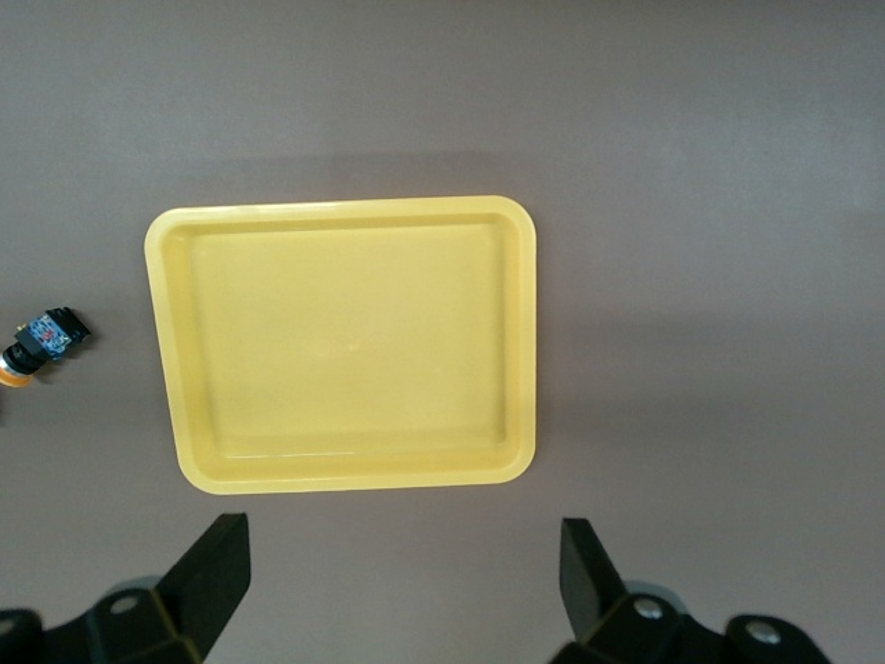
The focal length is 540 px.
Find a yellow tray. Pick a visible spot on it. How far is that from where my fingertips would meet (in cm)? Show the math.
Where the fingertips would meet: at (410, 529), depth ≈ 16.4 cm
Yellow tray: at (349, 342), depth ≈ 50.4 cm
Ahead = object depth − fingertip depth = 50.4 − 16.4 = 34.0 cm
Right of the fingertips ≈ -8.0 cm
Down from the fingertips ≈ -5.2 cm
Distance = √(ahead² + right² + down²) = √(34.0² + (-8.0)² + (-5.2)²) = 35.3 cm
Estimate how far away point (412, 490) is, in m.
0.539
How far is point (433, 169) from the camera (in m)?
0.471
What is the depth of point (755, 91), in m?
0.463
